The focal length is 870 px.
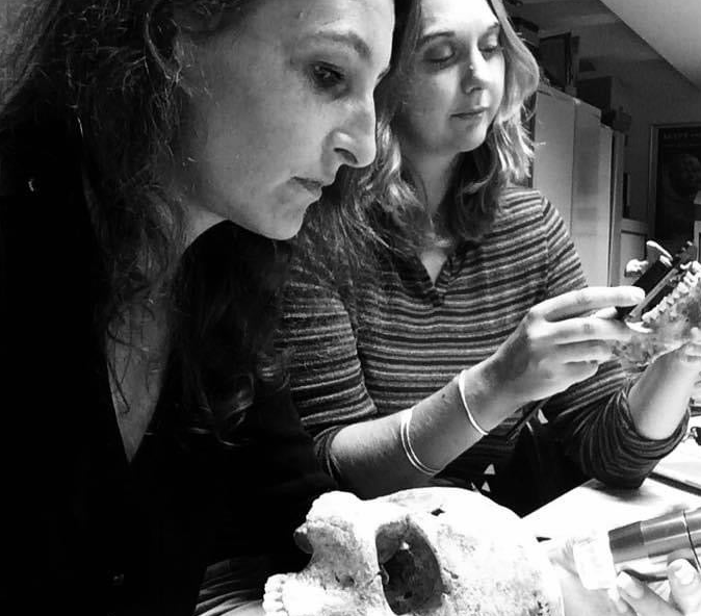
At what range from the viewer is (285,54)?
2.54 feet

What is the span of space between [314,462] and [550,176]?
381 centimetres

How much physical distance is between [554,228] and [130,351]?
35.5 inches

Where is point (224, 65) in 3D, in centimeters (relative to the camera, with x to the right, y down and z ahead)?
(-12, -22, 80)

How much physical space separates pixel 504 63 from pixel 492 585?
112cm

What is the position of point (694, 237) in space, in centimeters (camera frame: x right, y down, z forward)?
(229, -47, 571)

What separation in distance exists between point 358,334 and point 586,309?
1.32ft

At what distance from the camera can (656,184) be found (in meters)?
6.29

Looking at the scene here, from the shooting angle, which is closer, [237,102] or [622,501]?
[237,102]

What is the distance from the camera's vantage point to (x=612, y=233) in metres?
5.50

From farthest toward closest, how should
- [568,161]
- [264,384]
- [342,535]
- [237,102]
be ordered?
[568,161] > [264,384] > [237,102] > [342,535]

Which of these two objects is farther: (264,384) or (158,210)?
(264,384)

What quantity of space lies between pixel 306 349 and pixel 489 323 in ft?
1.15

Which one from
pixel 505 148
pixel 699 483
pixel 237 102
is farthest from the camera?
pixel 505 148

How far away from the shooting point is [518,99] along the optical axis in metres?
1.56

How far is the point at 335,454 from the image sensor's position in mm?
1174

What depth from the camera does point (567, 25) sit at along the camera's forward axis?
5280 mm

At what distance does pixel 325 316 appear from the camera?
4.17 feet

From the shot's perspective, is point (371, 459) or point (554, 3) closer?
point (371, 459)

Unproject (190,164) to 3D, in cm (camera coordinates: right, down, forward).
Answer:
(-15, -14, 84)

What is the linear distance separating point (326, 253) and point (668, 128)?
5638 millimetres

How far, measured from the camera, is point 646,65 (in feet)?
20.0

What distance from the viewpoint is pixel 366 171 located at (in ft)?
3.79
